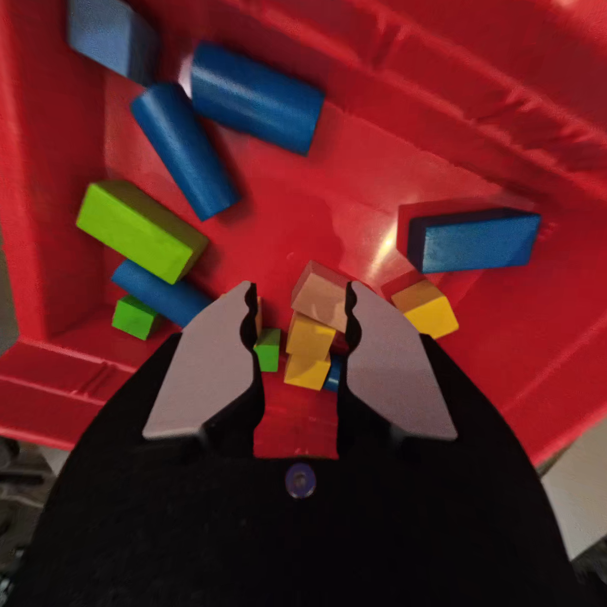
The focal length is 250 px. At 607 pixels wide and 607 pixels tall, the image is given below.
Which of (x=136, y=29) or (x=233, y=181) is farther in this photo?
(x=233, y=181)

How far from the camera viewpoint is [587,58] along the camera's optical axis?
6.2cm

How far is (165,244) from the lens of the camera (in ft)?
0.498

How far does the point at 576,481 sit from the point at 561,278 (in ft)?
1.130

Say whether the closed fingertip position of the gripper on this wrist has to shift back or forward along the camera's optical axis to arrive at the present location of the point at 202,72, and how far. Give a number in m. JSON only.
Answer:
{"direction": "back", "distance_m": 0.029}

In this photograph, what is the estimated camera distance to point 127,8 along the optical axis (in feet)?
0.356

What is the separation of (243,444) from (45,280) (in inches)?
6.68

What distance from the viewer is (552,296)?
0.138 m

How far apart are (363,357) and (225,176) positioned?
12.5 cm

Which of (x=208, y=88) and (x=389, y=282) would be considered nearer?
(x=208, y=88)

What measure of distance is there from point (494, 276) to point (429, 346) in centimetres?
12.9

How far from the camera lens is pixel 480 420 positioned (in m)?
0.064

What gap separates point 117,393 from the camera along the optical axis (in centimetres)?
7.0

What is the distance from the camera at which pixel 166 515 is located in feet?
0.146

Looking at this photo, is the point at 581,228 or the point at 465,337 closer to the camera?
the point at 581,228

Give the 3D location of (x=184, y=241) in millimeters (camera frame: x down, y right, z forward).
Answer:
(-38, -72, 155)

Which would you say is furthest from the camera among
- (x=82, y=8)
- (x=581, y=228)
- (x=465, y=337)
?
(x=465, y=337)

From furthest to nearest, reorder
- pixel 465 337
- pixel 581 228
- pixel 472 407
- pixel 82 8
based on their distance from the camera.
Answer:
1. pixel 465 337
2. pixel 581 228
3. pixel 82 8
4. pixel 472 407

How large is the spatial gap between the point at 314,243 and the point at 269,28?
10.6 centimetres

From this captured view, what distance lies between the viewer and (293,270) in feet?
0.626

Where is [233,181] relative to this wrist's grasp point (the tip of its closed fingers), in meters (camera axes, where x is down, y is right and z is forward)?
(-0.068, -0.044, 0.019)

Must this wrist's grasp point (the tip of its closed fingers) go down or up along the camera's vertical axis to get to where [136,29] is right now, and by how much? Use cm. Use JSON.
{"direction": "up", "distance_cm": 11.3}

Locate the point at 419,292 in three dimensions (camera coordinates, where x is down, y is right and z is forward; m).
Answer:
(-0.007, 0.081, 0.177)

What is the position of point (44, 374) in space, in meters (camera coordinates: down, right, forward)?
(0.042, -0.153, 0.151)

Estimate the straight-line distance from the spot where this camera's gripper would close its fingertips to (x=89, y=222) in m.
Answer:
0.127

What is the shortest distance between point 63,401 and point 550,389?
26.0cm

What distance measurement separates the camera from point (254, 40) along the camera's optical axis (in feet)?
0.364
